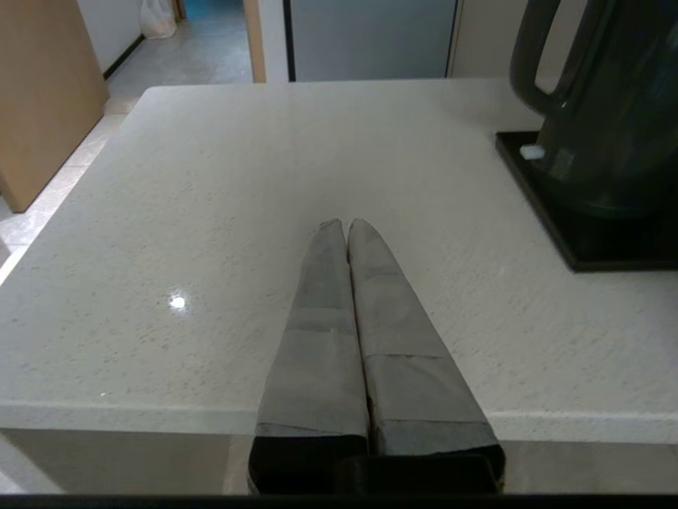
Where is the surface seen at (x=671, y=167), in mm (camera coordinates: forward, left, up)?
(456, -312, 82)

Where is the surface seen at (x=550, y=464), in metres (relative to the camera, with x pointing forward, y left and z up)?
(1.071, -0.479, -0.479)

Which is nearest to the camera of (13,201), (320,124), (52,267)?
(52,267)

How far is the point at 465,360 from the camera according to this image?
369 mm

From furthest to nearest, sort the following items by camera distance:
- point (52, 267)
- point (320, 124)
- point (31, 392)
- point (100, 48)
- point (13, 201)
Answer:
1. point (100, 48)
2. point (13, 201)
3. point (320, 124)
4. point (52, 267)
5. point (31, 392)

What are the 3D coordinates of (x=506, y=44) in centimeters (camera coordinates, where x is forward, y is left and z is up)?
(170.8, -59.9, 75.7)

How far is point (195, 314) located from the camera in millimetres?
397

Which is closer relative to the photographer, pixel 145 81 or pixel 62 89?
pixel 62 89

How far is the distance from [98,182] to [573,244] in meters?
0.537

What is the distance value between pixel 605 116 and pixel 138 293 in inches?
18.27

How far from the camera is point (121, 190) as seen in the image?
533 mm

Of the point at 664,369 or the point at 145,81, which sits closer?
the point at 664,369

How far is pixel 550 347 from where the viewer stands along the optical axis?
38.0 centimetres

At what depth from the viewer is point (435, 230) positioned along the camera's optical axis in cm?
48.4

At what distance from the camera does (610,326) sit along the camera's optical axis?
0.396 m

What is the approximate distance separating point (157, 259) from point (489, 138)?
441 mm

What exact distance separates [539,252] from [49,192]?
1.947 m

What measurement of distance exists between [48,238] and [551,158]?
543 mm

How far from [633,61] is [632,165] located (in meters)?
0.096

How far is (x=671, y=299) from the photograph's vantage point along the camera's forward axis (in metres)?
0.418

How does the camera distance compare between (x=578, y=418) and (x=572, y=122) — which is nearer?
(x=578, y=418)

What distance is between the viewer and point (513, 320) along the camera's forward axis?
15.73 inches

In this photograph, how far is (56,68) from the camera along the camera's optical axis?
1906mm
